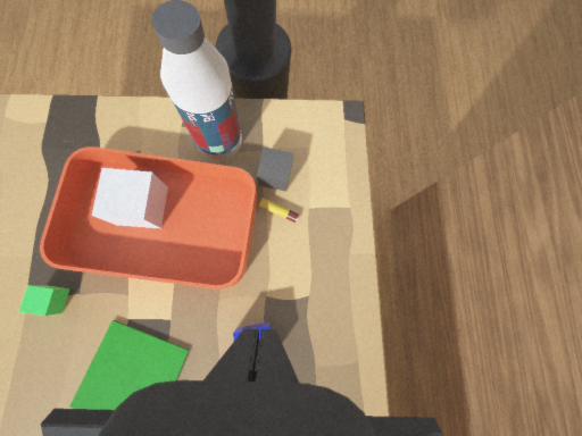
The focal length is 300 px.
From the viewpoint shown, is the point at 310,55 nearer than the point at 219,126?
No

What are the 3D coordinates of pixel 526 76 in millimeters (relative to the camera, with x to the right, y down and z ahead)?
(898, -539, 1149)

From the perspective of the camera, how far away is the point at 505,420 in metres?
0.514

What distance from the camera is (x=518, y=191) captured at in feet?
1.582

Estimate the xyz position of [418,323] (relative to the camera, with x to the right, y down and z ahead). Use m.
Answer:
(0.344, 0.283, 0.811)

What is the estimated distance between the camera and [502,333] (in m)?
0.517

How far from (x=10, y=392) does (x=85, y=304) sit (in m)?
0.097

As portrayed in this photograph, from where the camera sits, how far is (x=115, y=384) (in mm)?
285

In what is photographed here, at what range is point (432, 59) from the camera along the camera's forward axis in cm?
113.7

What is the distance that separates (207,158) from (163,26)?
6.42 inches

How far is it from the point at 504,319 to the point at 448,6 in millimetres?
1249

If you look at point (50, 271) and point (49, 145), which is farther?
point (49, 145)

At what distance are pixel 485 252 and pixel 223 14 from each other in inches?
45.95

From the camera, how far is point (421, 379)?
80.1 centimetres

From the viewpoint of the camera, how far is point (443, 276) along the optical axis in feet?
2.273

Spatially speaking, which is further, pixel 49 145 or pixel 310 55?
pixel 310 55

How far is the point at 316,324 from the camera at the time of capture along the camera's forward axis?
0.313 m
